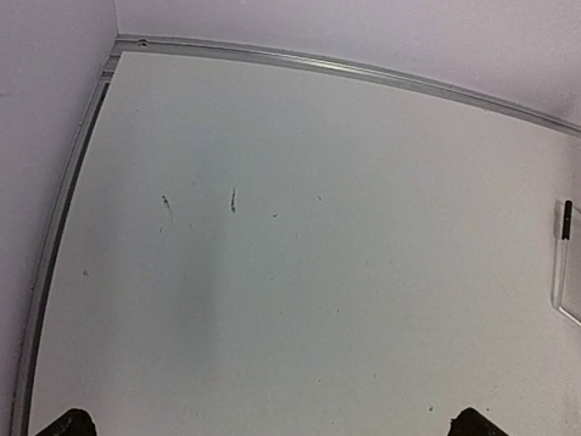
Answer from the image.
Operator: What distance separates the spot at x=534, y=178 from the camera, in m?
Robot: 0.478 m.
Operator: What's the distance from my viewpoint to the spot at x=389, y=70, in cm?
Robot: 53.6 cm.
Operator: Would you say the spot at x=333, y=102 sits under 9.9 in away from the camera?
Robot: No.
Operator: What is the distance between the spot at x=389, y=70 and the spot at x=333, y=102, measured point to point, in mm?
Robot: 133 mm.
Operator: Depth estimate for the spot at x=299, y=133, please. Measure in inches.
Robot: 17.1 in.
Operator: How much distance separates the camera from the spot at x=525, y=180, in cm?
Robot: 47.2 cm.
